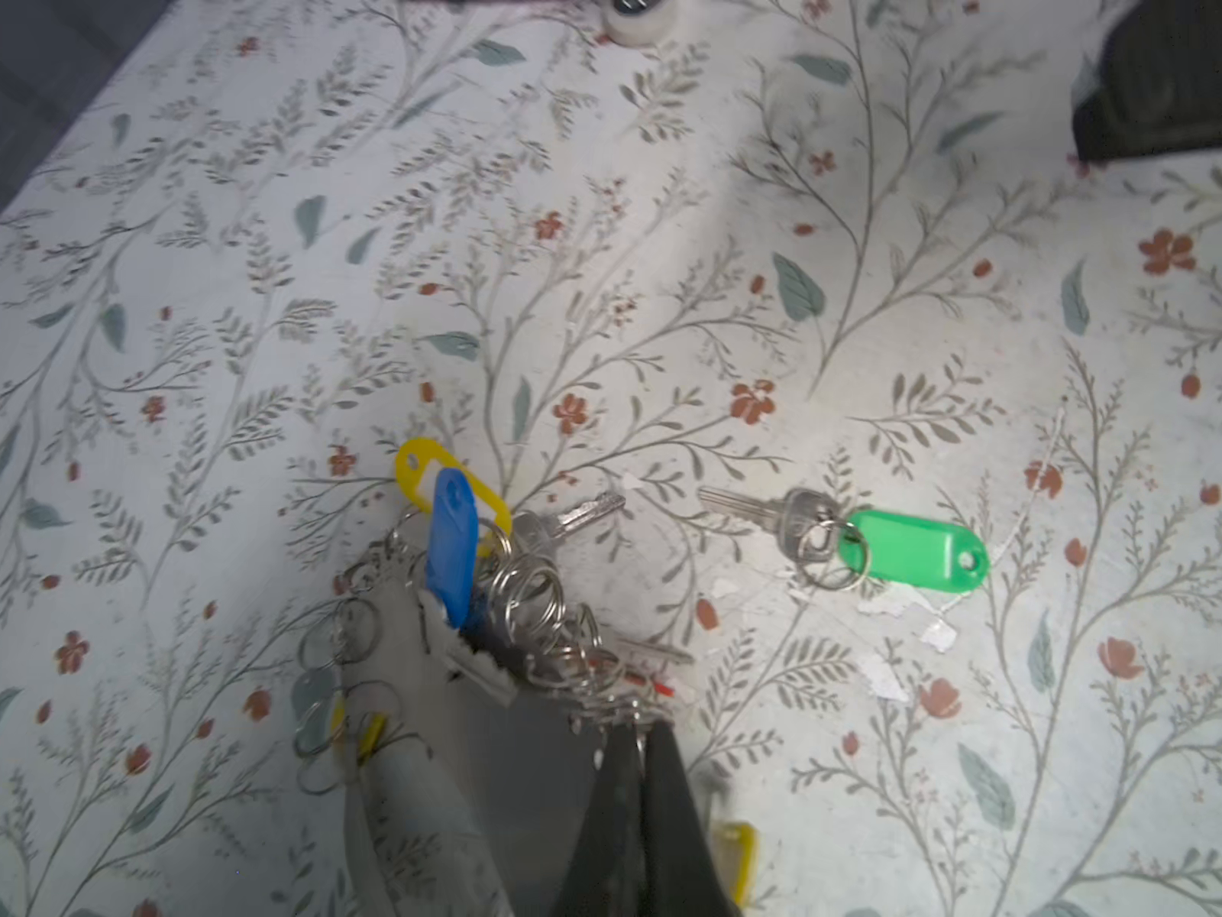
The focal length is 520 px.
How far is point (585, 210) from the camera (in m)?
0.244
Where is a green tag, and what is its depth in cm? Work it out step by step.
Position in the image: (930, 555)
Opposite edges: (911, 583), (922, 519)
Span in the image = √((922 - 911)² + (583 - 519)²) = 65 px
True span ≈ 2.2 cm
Depth = focal length · true span / span in the image = 520 · 2.2 / 65 = 17.6 cm
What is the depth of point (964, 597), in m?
0.177
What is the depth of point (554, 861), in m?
0.176
